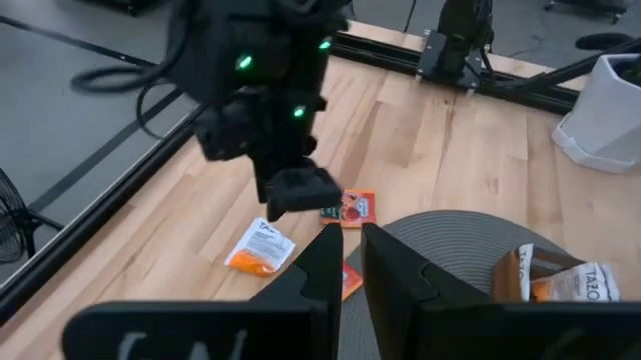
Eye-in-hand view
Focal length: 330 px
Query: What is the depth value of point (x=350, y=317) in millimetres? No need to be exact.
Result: around 356 millimeters
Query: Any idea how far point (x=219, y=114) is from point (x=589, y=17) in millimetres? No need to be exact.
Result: around 4145 millimeters
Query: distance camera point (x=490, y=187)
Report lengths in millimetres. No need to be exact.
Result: around 492 millimeters
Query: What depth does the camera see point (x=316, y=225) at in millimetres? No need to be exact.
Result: around 431 millimeters
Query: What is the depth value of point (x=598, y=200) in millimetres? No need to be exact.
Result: around 488 millimeters
